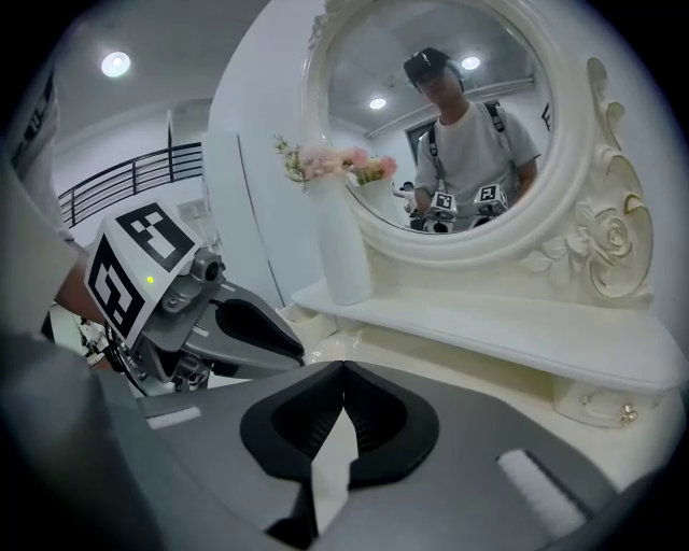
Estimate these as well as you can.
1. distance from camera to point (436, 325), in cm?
18.8
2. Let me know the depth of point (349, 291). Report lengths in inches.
11.8
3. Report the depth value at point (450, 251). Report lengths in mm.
222
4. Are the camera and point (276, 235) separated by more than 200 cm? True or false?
False.
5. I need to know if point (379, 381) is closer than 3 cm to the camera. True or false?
False.
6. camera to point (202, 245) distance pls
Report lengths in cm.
11.7
